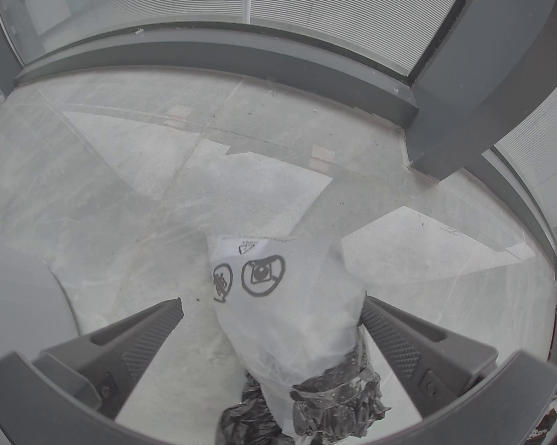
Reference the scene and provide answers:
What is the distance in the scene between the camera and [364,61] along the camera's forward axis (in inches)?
8.53

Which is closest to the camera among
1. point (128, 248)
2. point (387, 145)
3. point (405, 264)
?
point (128, 248)

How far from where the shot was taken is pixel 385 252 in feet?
0.567

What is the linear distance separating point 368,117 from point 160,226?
30.2 cm

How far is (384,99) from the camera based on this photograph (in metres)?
0.211

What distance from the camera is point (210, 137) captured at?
0.596ft

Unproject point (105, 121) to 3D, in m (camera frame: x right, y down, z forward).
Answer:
(-0.238, -0.137, 0.167)

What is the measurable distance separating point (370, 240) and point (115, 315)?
0.247 metres

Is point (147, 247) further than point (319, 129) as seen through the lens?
No

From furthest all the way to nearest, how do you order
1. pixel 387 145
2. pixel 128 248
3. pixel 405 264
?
pixel 387 145 → pixel 405 264 → pixel 128 248

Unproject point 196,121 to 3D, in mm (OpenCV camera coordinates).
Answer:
(-96, -119, 186)

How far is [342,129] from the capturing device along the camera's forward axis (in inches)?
8.51

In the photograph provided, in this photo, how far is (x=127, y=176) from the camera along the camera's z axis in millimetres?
153

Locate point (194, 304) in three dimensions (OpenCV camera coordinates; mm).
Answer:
(-66, 66, 132)

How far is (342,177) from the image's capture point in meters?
0.192

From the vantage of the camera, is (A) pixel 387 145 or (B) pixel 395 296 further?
(A) pixel 387 145

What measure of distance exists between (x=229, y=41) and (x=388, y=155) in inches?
10.92

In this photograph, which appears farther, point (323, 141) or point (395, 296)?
point (323, 141)

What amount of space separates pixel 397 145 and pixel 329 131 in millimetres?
111

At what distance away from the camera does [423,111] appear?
7.62 inches

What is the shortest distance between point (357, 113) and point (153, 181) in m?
0.281

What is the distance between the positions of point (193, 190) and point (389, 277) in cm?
20.8

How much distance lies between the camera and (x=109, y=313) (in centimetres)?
11.3
